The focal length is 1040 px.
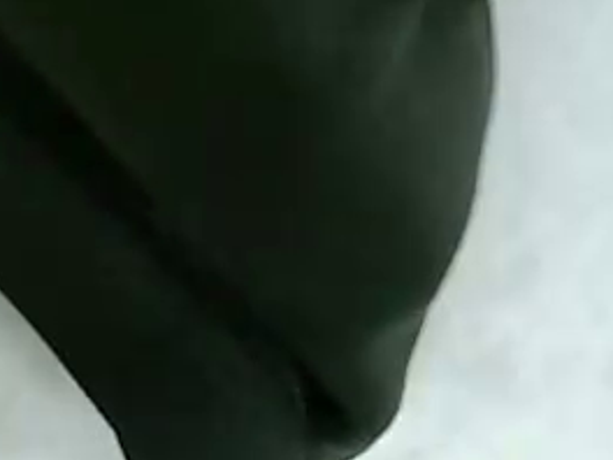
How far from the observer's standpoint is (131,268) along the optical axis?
12.2cm

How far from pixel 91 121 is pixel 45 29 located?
0.42 inches

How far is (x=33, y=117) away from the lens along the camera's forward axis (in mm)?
117

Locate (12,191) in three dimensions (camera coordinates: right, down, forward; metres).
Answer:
(-0.033, -0.004, 0.118)

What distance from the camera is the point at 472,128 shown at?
0.405 feet

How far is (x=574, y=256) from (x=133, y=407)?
57 millimetres

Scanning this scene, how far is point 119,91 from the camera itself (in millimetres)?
115

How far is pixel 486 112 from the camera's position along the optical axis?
0.407 feet

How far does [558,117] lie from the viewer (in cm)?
12.5

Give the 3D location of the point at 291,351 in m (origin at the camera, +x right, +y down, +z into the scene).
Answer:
(-0.002, 0.015, 0.126)

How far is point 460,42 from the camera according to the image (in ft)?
0.393

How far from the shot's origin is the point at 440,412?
0.439 feet

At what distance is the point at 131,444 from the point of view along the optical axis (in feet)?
0.413

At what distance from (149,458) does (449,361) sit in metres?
0.039

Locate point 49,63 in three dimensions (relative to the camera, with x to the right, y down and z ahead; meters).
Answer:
(-0.028, -0.018, 0.114)
